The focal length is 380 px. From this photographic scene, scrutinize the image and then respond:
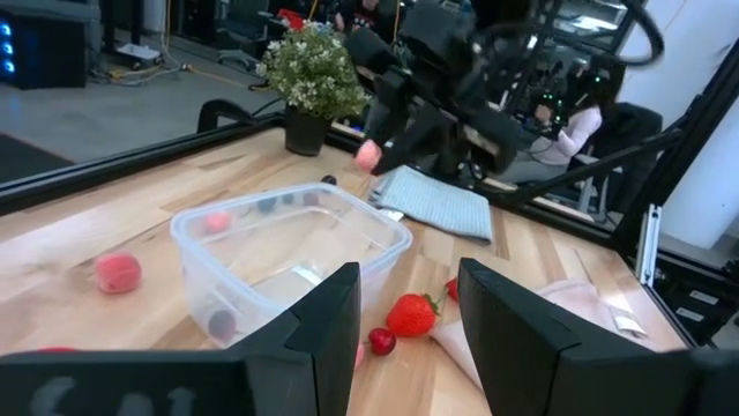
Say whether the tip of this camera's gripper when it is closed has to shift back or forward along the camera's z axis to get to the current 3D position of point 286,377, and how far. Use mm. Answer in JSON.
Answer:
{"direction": "back", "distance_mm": 63}

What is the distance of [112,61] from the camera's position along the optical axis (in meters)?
3.499

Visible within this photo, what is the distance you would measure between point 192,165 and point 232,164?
57 mm

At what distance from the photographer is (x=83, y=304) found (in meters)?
0.269

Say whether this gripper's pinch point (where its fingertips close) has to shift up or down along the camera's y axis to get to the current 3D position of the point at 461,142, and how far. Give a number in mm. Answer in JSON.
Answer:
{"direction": "up", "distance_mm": 81}

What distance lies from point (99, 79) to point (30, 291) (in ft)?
12.521

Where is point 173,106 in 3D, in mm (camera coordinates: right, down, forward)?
(-1712, -894, 3182)

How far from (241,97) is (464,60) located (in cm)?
386.2

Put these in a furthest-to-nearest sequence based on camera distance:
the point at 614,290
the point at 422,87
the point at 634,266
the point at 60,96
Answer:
the point at 60,96 > the point at 634,266 > the point at 614,290 > the point at 422,87

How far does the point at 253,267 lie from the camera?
35.5 centimetres

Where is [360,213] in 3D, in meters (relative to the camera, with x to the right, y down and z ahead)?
(-0.012, 0.002, 0.360)

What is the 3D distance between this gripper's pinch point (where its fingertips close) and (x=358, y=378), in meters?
0.207

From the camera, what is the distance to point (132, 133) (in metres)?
2.491

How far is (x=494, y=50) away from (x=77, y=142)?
2.628 m

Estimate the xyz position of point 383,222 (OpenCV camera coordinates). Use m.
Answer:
(0.010, 0.010, 0.346)

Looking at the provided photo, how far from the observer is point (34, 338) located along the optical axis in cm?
23.8

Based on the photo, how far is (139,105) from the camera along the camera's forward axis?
2.968 metres

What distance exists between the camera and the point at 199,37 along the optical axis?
5044 millimetres

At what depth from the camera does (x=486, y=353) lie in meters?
0.085

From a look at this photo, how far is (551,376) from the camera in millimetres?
59

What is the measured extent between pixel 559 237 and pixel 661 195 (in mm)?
192

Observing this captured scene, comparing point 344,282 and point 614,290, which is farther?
point 614,290

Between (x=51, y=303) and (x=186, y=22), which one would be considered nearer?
(x=51, y=303)

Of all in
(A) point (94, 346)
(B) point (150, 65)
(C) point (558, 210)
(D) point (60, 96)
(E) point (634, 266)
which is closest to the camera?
(A) point (94, 346)

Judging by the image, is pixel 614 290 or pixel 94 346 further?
pixel 614 290

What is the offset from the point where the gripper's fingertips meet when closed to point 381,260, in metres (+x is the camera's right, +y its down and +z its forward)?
(-0.004, 0.019, 0.177)

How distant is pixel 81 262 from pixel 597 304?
54.6cm
